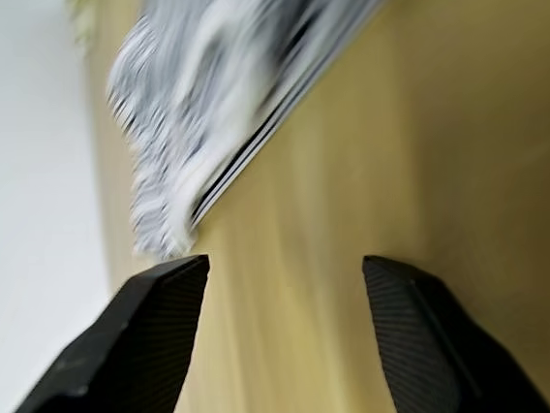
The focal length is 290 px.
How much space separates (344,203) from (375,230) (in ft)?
0.052

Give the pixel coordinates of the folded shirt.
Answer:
[228,104]

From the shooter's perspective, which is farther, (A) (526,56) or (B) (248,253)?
(B) (248,253)

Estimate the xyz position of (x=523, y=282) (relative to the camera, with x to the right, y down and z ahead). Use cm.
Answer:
(6.2, 1.9, 7.0)

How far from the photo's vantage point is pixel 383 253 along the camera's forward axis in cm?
9.5

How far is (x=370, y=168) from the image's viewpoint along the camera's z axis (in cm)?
9.8

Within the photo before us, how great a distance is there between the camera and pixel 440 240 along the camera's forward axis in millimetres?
84

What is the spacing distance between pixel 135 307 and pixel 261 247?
9.1cm

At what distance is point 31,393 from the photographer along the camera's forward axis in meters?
0.046

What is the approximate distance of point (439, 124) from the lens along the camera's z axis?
8.2cm

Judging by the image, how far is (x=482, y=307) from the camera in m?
0.075

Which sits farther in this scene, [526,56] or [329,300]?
[329,300]

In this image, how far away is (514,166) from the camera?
68mm

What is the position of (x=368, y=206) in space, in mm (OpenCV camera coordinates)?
(32, 0, 99)

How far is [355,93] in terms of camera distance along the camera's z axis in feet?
0.329

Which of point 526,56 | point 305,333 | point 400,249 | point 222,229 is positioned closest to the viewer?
point 526,56

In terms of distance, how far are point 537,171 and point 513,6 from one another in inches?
1.49
